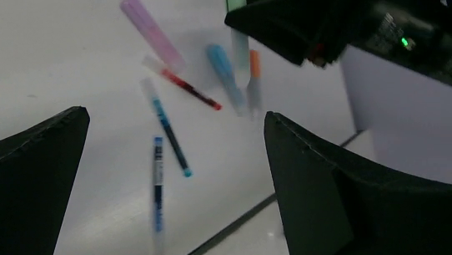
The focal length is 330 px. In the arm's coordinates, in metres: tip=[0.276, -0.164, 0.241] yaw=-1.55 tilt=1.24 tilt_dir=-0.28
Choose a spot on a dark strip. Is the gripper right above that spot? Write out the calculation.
Dark strip: pixel (228, 232)
Where the gripper would land: (32, 139)
Gap right in the image ≈ 0.276 m
Gap up in the image ≈ -0.117 m
Image right, in the arm's axes = (cos(yaw), sin(yaw)) = (cos(-1.55), sin(-1.55)) = (0.021, -1.000)
Image up, in the arm's axes = (-sin(yaw), cos(yaw)) = (1.000, 0.021)
Move = gap right × image right + gap up × image up = 0.276 × (0.021, -1.000) + (-0.117) × (1.000, 0.021) = (-0.111, -0.278) m
Goal = tip + move = (0.276, -0.164) + (-0.111, -0.278) = (0.165, -0.442) m
Distance to move = √((-0.111)² + (-0.278)²) = 0.299 m
Lined up (within 0.02 m)? 0.299 ≥ 0.02, so no
